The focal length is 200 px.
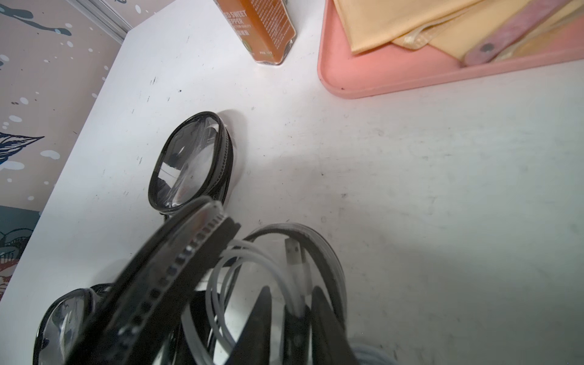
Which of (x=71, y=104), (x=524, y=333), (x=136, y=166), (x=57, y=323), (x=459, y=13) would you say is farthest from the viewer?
(x=71, y=104)

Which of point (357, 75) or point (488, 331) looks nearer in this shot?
point (488, 331)

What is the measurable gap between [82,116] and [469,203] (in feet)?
2.370

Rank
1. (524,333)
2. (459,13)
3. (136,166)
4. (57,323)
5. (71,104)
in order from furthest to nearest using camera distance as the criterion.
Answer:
1. (71,104)
2. (136,166)
3. (57,323)
4. (459,13)
5. (524,333)

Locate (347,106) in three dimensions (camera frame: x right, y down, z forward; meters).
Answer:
(0.047, -0.056, 0.168)

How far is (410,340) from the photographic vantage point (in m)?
0.106

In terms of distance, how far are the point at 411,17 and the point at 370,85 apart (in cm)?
4.8

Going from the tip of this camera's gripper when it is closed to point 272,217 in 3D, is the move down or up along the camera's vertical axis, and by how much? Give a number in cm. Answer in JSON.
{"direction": "up", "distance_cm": 2.3}

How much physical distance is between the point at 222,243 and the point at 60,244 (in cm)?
41.6

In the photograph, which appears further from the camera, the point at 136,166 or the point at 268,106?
the point at 136,166

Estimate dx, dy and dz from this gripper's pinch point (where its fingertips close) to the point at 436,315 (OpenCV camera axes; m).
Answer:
(0.075, 0.014, 0.010)

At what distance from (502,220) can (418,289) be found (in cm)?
5.4

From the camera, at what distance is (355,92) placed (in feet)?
0.514

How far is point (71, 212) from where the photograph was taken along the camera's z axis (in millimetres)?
333

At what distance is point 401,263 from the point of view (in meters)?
0.119

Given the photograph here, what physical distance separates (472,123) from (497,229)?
59mm

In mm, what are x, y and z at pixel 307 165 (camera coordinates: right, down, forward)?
(15, -11, 166)

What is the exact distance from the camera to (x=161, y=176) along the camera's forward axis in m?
0.205

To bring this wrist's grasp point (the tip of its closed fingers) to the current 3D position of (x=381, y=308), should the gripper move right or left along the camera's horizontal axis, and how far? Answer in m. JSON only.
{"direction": "right", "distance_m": 0.051}

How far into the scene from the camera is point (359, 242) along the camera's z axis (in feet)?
0.432

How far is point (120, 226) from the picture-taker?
0.843 ft

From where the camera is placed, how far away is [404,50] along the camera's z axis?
0.157 m

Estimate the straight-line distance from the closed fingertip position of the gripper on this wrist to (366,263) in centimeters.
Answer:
5.6

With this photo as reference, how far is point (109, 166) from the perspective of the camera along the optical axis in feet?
1.070

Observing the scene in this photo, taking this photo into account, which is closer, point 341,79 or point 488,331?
point 488,331

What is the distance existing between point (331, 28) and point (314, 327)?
0.221 metres

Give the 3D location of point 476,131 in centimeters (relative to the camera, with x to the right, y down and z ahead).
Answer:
(11.2, -2.8, 12.3)
